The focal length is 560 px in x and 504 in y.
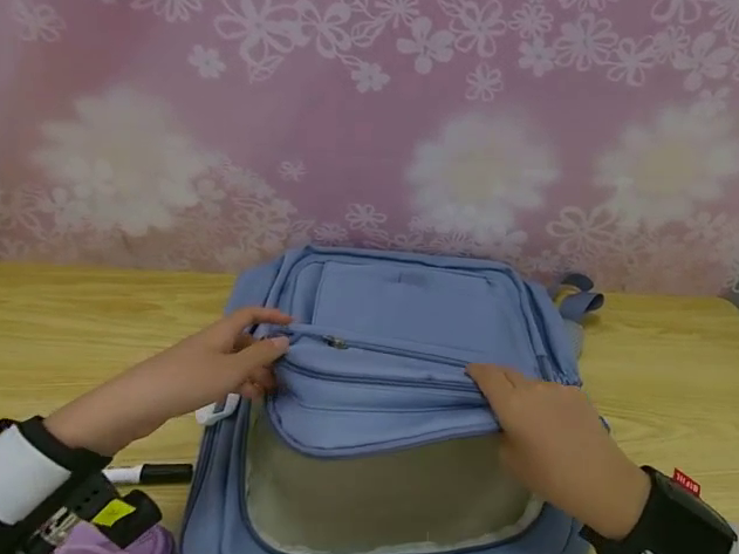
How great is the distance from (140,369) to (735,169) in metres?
0.655

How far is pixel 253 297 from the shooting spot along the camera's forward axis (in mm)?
633

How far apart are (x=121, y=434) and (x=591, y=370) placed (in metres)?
0.498

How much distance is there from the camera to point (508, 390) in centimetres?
37.1

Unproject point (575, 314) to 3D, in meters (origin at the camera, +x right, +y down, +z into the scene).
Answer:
(0.256, 0.053, 0.677)

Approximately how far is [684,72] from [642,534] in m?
0.481

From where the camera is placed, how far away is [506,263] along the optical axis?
722 mm

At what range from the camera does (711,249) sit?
0.705 m

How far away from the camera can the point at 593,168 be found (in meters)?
0.622

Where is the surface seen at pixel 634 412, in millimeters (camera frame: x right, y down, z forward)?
(297, 170, 606)

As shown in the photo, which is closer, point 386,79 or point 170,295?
point 386,79

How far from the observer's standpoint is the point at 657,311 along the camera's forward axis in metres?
0.754

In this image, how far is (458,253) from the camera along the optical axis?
2.407ft

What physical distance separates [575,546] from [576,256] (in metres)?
0.414

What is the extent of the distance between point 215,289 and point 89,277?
143 millimetres

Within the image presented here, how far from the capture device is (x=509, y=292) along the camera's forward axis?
0.661m

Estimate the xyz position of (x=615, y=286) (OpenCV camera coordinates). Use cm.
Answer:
(35.1, 1.7, 76.4)

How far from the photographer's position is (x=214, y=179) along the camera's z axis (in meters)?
0.651

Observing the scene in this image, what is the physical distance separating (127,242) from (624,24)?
618 millimetres
